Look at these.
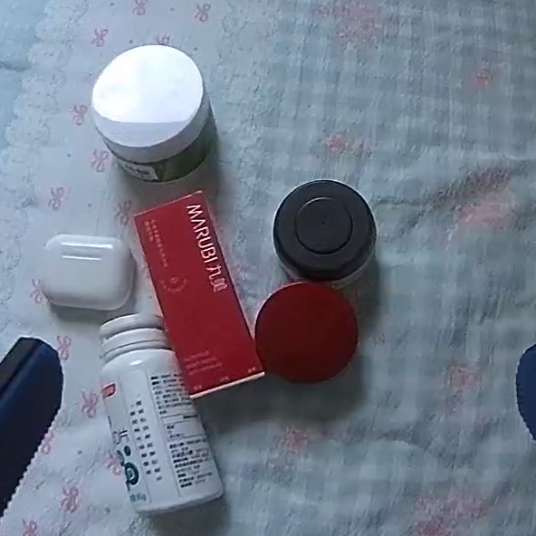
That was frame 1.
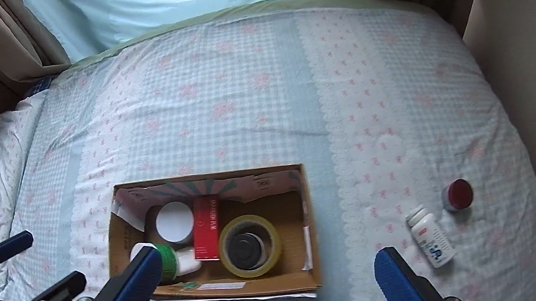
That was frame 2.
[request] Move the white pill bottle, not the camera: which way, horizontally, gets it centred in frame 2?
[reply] Left
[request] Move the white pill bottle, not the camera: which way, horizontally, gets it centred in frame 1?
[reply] Right
